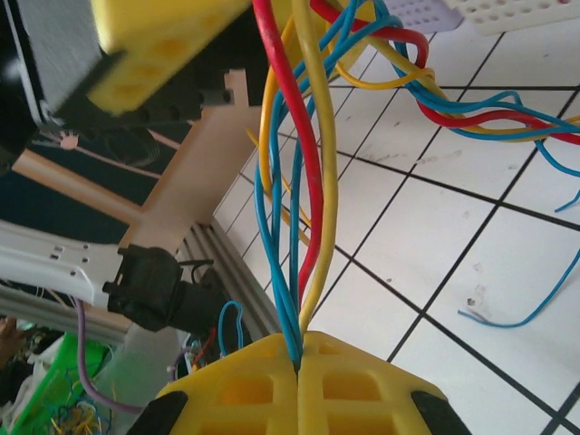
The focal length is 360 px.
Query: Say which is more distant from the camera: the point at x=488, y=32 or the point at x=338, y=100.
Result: the point at x=338, y=100
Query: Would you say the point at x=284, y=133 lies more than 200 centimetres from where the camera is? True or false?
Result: false
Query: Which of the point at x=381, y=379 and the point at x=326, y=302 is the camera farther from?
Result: the point at x=326, y=302
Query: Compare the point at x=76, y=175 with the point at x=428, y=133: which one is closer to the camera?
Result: the point at x=428, y=133
